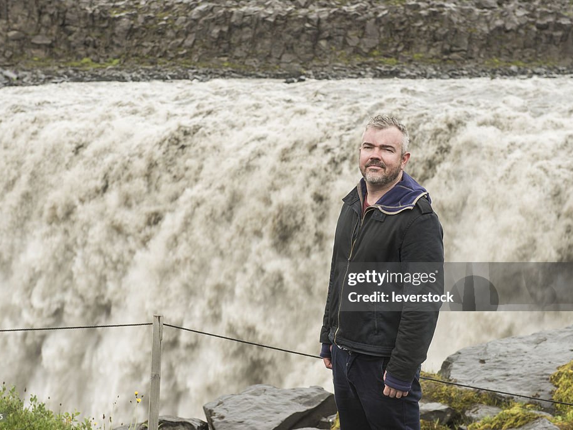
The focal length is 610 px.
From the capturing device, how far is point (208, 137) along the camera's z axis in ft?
44.2

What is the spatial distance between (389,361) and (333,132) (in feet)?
32.7

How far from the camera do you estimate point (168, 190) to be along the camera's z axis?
41.5ft

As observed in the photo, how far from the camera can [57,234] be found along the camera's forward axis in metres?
12.7

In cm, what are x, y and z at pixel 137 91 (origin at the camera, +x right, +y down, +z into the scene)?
(-477, -395, 1945)

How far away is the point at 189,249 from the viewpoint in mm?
11633

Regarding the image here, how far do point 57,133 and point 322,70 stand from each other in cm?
1300

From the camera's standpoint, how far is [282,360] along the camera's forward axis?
10.3 meters

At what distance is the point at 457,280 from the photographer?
10.1 metres

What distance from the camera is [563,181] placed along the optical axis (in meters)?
10.4

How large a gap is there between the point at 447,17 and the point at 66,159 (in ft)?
60.8

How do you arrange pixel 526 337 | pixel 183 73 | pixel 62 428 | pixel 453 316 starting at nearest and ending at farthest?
pixel 62 428, pixel 526 337, pixel 453 316, pixel 183 73

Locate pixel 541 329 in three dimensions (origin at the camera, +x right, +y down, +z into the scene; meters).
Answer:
(3.80, 1.70, 9.19)

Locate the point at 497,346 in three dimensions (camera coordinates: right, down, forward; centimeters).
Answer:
(260, 162, 756)

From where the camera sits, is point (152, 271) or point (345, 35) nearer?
point (152, 271)

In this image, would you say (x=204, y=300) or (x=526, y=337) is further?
(x=204, y=300)

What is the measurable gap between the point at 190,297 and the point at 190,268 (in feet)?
1.80

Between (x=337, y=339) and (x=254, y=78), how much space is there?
21693 mm

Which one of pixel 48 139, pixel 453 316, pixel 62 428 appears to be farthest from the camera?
pixel 48 139

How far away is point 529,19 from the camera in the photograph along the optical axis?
25.8 m

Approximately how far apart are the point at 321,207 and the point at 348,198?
7.66 metres

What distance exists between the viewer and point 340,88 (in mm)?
18140

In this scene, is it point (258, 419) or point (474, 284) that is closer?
point (258, 419)
